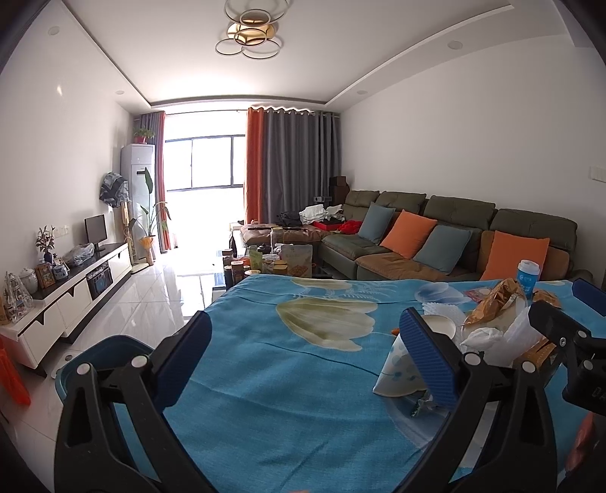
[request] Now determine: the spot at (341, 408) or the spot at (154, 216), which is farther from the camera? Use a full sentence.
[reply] In this photo, of the spot at (341, 408) and the spot at (154, 216), the more distant one is the spot at (154, 216).
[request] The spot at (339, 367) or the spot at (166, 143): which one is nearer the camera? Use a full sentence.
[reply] Out of the spot at (339, 367) and the spot at (166, 143), closest to the camera is the spot at (339, 367).
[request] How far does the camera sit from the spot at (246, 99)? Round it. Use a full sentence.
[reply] From the lens, the spot at (246, 99) is about 10 feet away.
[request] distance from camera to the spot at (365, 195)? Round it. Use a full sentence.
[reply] The distance between the lens and the spot at (365, 195) is 9 feet.
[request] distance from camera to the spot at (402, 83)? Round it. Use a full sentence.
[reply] The photo places the spot at (402, 83) at a depth of 7 feet.
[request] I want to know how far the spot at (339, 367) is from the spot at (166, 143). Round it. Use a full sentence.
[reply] Measured in 3D, the distance from the spot at (339, 367) to the spot at (166, 143) is 14 feet.
